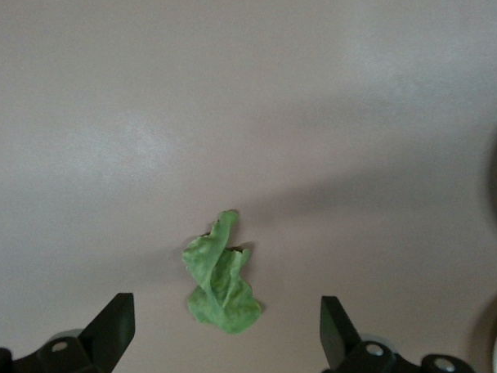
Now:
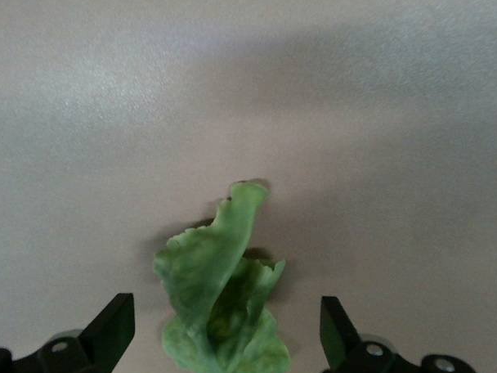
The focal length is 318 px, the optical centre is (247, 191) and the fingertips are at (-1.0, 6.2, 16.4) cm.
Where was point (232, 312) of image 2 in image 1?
[223, 277]
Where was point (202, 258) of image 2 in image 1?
[205, 250]
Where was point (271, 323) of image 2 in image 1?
[248, 290]
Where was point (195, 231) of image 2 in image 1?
[202, 238]
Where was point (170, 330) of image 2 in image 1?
[192, 296]
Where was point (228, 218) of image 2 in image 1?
[217, 230]
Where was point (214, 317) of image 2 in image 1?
[214, 280]
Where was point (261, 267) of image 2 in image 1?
[235, 252]
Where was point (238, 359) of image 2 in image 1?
[227, 299]
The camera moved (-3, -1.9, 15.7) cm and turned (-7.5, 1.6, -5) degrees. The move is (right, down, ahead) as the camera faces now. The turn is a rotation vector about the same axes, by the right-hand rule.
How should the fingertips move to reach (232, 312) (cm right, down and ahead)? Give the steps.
Same point in image 1: (223, 277)
Lens distortion: small
Corrected for the turn = (223, 277) rotated by (7.5, -1.6, 5) degrees = (209, 231)
Shift in y = 231 − 312 = -81 px
Pixels from centre = 231 − 191 = 40 px
Depth = (focal length × move down − pixels from centre × move ahead) / shift = (318 × (-1.9) − 40 × 15.7) / (-81) = (-604.2 − 628) / (-81) = -1232.2 / (-81) = 15.2 cm
Right of the camera = (x − centre x) × depth / focal length = (232 − 247) × 15.2 / 318 = -0.7 cm
Down from the camera = (y − centre y) × depth / focal length = (312 − 191) × 15.2 / 318 = 5.8 cm
Offset = (right, down, depth) − fingertips = (-0.7, 5.8, 15.2) − (-1.0, 6.2, 16.4) = (0.3, -0.4, -1.2) cm
Between the fingers? yes
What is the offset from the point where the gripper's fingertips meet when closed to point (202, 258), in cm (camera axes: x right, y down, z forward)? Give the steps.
Same point in image 1: (205, 250)
Lens distortion: small
Corrected for the turn = (205, 250) rotated by (7.5, -1.6, 5) degrees = (193, 204)
Shift in y = 204 − 258 = -54 px
Pixels from centre = 204 − 191 = 13 px
Depth = (focal length × move down − pixels from centre × move ahead) / shift = (318 × (-1.9) − 13 × 15.7) / (-54) = (-604.2 − 204.1) / (-54) = -808.3 / (-54) = 15.0 cm
Right of the camera = (x − centre x) × depth / focal length = (202 − 247) × 15.0 / 318 = -2.1 cm
Down from the camera = (y − centre y) × depth / focal length = (258 − 191) × 15.0 / 318 = 3.2 cm
Offset = (right, down, depth) − fingertips = (-2.1, 3.2, 15.0) − (-1.0, 6.2, 16.4) = (-1.1, -3.0, -1.4) cm
Between the fingers? no
